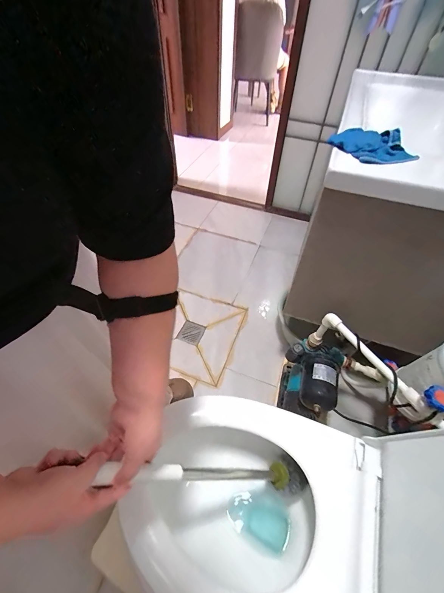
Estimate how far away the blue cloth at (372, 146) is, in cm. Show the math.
Endpoints: (327, 141), (418, 158)
Actual size ≈ 19.9 cm
Apparent size = √((418 - 327)² + (158 - 141)²) = 93 px
Focal length ≈ 270 px
Depth = focal length × actual size / apparent size = 270 × 19.9 / 93 = 57.8 cm
